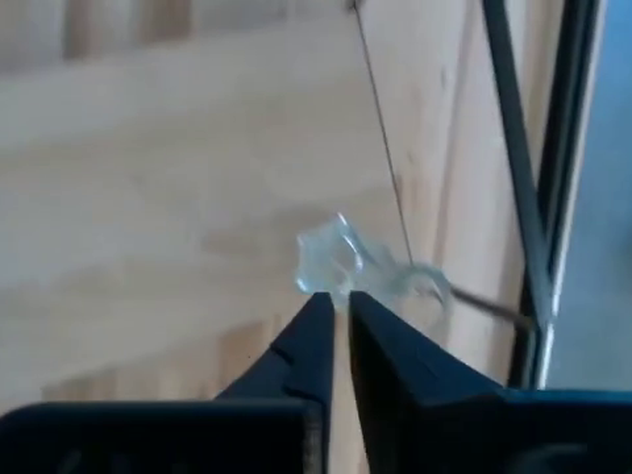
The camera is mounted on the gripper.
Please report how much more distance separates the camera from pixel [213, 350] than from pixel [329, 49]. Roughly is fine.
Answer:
49 millimetres.
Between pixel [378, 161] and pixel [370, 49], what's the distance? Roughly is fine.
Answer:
106 millimetres.
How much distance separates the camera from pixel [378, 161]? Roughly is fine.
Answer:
315 millimetres.
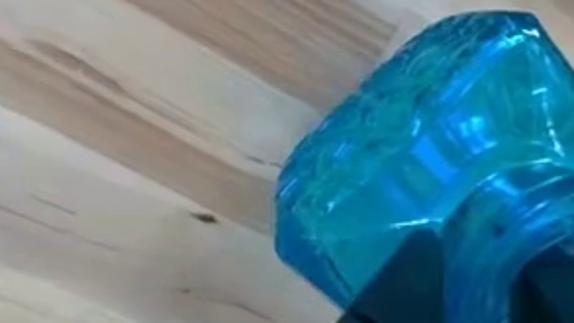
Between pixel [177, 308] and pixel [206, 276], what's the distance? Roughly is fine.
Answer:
14 millimetres.
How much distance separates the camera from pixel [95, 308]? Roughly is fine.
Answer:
221 millimetres.
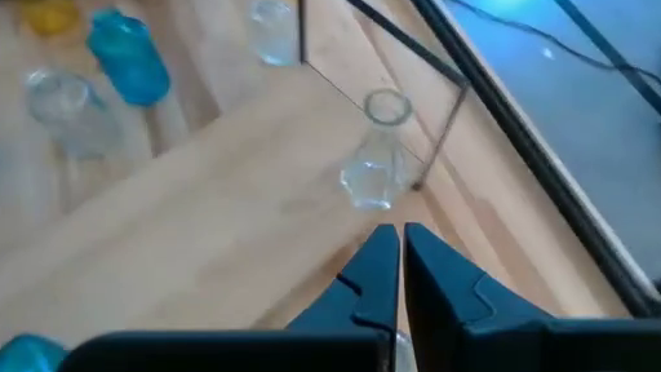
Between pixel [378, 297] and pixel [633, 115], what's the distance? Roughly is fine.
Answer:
1974 millimetres.
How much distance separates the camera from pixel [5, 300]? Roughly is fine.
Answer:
377 millimetres.
